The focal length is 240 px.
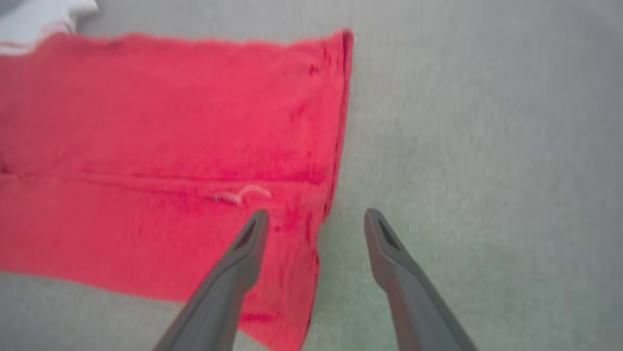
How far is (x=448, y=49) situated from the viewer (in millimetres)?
212

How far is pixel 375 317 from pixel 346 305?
20mm

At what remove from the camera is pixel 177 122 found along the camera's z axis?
19.5 centimetres

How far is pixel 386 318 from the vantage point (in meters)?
0.150

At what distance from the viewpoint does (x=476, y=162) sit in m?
0.174

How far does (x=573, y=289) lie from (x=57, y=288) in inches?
14.58

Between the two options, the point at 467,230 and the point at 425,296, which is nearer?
the point at 425,296

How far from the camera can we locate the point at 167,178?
17.6cm

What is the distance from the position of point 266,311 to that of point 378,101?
174 millimetres

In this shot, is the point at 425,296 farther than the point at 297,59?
No

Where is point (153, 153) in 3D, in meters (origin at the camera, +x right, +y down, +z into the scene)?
(-0.125, -0.017, 0.187)

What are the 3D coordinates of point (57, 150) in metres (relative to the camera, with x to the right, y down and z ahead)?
(-0.222, -0.021, 0.198)

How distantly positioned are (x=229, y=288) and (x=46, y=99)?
285 millimetres

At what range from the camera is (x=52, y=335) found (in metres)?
0.169

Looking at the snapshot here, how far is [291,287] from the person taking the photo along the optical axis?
155mm

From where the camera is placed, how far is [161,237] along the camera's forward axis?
0.169 m

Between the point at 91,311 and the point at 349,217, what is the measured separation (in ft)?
0.672

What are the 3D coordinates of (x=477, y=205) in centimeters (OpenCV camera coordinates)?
(11.7, 2.2, 16.6)

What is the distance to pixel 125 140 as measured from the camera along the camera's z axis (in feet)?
0.645

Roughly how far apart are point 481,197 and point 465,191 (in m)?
0.011

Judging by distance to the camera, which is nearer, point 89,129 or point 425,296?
point 425,296
